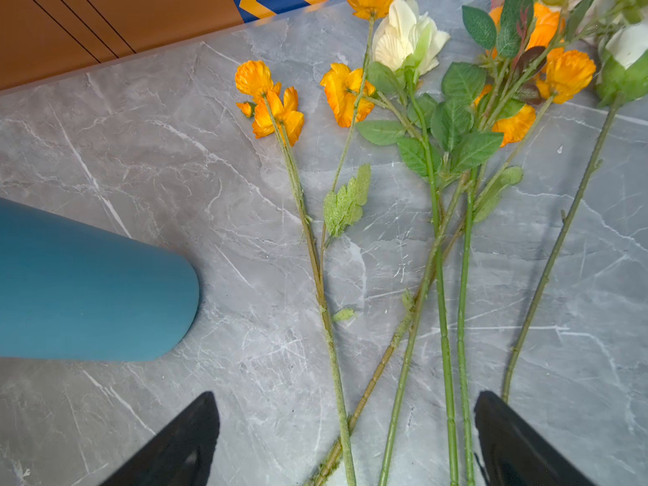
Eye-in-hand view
**If a hand at the photo's centre reaches for the blue vase, does it go right or left?**
left

**If I add a logo on one half, which half makes it overlap the blue vase, right or left?**
left

